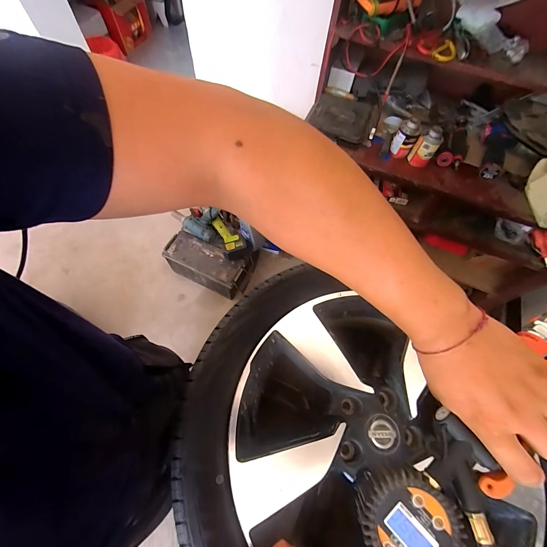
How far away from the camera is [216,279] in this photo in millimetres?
1312

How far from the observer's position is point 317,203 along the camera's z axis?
18.8 cm

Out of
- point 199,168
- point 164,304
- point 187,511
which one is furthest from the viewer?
point 164,304

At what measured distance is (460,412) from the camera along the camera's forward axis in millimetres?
231

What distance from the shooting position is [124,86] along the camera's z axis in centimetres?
15.2

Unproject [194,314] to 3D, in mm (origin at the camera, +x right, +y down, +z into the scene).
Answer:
(-428, 223, 1488)

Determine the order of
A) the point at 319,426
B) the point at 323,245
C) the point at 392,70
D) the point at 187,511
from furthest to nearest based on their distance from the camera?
the point at 392,70 → the point at 319,426 → the point at 187,511 → the point at 323,245

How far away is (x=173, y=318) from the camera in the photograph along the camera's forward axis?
1492 millimetres

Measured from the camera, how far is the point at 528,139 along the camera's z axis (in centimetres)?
61.6

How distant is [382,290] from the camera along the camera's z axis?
0.222 m

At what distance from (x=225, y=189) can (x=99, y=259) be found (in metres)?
1.787

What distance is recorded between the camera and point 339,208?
19.2 cm

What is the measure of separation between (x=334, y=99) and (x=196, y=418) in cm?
106.6

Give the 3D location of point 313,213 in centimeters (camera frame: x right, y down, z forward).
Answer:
(2.8, -4.2, 19.3)

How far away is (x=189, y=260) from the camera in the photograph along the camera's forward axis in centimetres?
131.8

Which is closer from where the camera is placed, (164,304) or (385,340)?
(385,340)

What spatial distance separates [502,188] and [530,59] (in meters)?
0.380

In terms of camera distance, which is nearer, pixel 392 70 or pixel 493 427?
pixel 493 427

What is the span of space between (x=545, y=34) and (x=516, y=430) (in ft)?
3.776

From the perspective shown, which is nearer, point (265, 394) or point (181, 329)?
point (265, 394)

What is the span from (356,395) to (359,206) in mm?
387

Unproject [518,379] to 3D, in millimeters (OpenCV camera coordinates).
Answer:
(194, 84, 218)

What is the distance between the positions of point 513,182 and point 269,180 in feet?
3.412
